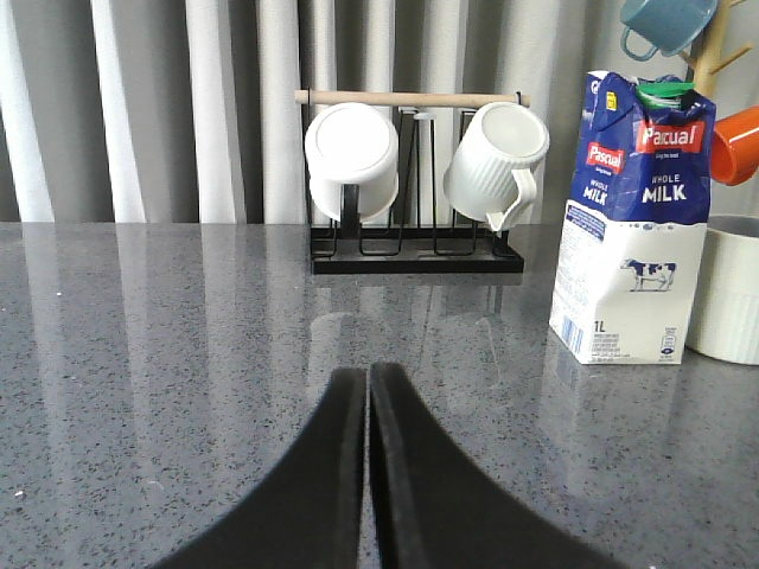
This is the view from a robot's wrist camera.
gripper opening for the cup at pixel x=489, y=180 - 8.4cm.
